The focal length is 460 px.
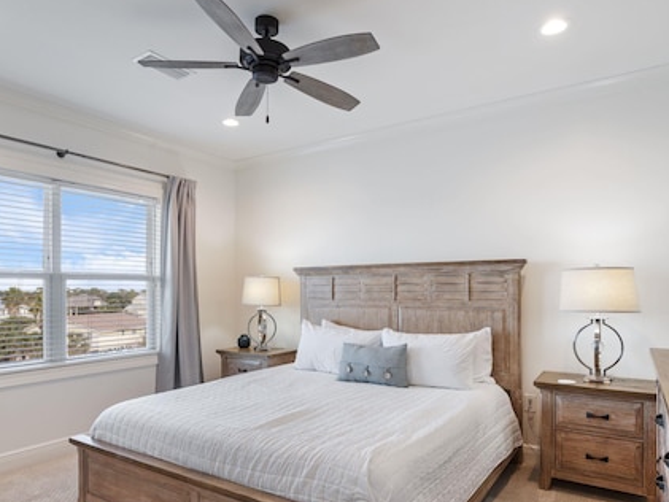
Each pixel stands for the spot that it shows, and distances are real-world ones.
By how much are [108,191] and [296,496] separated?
3376mm

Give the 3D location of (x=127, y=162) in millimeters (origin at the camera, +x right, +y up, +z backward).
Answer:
(-1934, 820, -4335)

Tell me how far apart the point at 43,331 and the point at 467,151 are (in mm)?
3821

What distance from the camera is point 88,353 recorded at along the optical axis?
3982 millimetres

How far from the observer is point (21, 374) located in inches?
136

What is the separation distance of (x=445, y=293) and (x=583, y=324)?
103 centimetres

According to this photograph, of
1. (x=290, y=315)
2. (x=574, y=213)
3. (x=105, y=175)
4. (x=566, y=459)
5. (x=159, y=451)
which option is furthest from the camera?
(x=290, y=315)

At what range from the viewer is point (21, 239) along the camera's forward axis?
3.59 metres

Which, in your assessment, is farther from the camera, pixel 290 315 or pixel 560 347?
pixel 290 315

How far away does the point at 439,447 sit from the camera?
2172mm

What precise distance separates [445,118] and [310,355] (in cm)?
232

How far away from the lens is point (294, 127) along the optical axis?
4.28 meters

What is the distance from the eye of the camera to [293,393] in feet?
10.0

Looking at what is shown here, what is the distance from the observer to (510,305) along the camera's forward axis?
11.7ft

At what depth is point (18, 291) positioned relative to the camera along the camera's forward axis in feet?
11.7

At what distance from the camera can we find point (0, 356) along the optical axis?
3419mm

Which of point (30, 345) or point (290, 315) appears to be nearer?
point (30, 345)

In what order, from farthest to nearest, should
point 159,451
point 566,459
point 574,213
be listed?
1. point 574,213
2. point 566,459
3. point 159,451

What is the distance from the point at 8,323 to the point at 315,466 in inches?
114

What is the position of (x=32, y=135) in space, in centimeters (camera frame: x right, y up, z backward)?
(-237, 90, -363)

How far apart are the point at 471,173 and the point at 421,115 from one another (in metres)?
0.65

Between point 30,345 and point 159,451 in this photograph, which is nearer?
point 159,451

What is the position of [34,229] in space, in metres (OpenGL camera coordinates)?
(-2.41, 0.17, -3.68)
